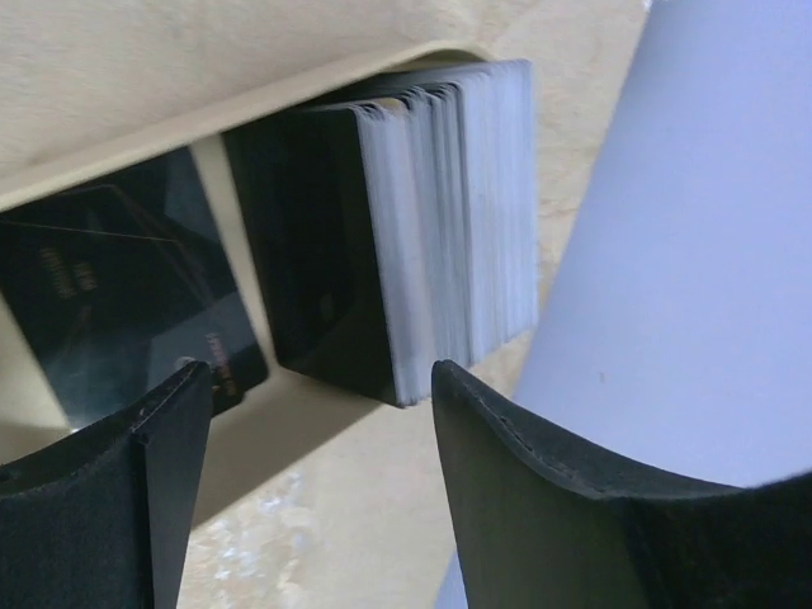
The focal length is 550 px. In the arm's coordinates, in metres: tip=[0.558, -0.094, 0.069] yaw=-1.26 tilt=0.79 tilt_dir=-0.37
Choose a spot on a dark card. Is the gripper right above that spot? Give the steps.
Dark card: pixel (104, 256)
Going straight down, the gripper lands at: (245, 322)
Offset right in the image ≈ -0.044 m
Offset up in the image ≈ 0.028 m
Image right, in the arm's axes = (cos(yaw), sin(yaw)) = (cos(-1.26), sin(-1.26)) = (0.306, -0.952)
Image up, in the arm's axes = (-sin(yaw), cos(yaw)) = (0.952, 0.306)
Move = offset right × image right + offset up × image up = -0.044 × (0.306, -0.952) + 0.028 × (0.952, 0.306) = (0.013, 0.050) m
New position = tip + move = (0.558, -0.094) + (0.013, 0.050) = (0.571, -0.044) m
Distance to move = √(0.013² + 0.050²) = 0.052 m
Lined up (within 0.02 m)? 0.052 ≥ 0.02, so no
